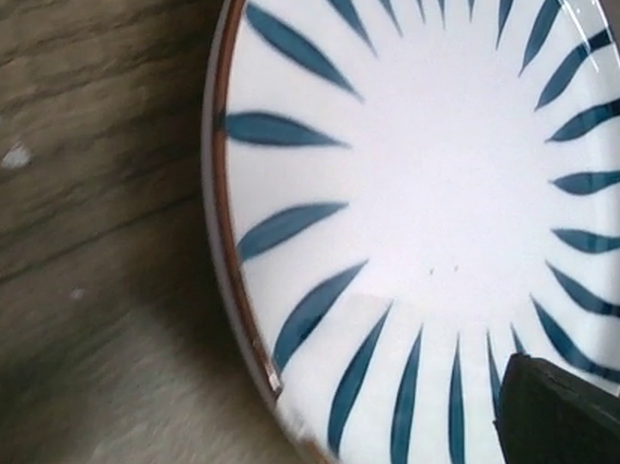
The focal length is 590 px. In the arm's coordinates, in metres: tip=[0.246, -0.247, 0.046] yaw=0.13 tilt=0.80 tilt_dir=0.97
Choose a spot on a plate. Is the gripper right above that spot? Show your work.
Plate: at (424, 166)
Going straight down, the gripper lands at: (129, 364)
Error right in the picture ≈ 0.091 m
Error up in the picture ≈ 0.049 m
Picture right, in the arm's axes = (cos(yaw), sin(yaw)) = (cos(0.13), sin(0.13)) = (0.992, 0.130)
Picture up, in the arm's axes = (-sin(yaw), cos(yaw)) = (-0.130, 0.992)
Move = error right × picture right + error up × picture up = 0.091 × (0.992, 0.130) + 0.049 × (-0.130, 0.992) = (0.084, 0.060) m
Goal = tip + move = (0.246, -0.247) + (0.084, 0.060) = (0.330, -0.187) m
Length of the move = √(0.084² + 0.060²) = 0.103 m
Lined up (within 0.02 m)? 0.103 ≥ 0.02, so no
